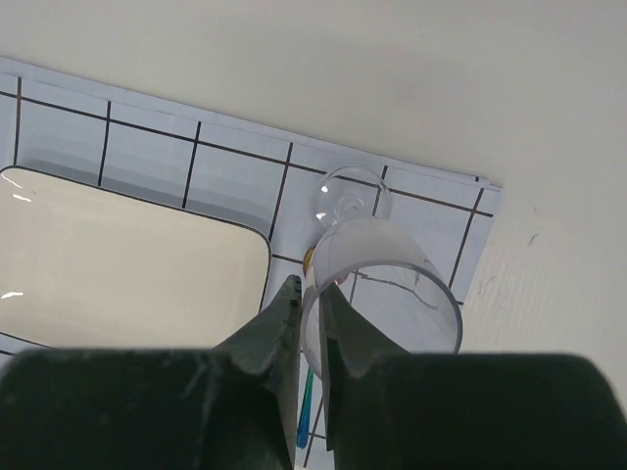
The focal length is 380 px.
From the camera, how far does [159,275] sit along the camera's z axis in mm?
345

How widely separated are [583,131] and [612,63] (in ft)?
0.18

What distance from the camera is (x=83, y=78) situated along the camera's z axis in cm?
33.4

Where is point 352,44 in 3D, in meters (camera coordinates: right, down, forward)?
(0.031, -0.161, 0.316)

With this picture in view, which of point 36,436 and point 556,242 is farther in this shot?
point 556,242

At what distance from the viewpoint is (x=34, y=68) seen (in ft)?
1.10

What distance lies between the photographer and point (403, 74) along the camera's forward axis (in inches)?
12.46

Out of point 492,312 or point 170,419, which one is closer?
point 170,419

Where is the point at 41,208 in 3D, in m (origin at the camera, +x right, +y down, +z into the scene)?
(-0.247, -0.027, 0.341)

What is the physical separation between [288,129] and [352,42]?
89mm

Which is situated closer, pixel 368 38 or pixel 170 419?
pixel 170 419

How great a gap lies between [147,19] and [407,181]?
0.26 meters

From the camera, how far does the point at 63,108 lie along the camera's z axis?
338 millimetres

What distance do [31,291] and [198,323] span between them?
0.16 m

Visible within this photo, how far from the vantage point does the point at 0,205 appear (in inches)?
13.03

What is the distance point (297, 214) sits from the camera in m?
0.34

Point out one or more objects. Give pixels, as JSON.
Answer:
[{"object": "clear stemmed glass", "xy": [392, 284]}]

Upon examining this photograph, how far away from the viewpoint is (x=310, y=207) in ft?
1.11
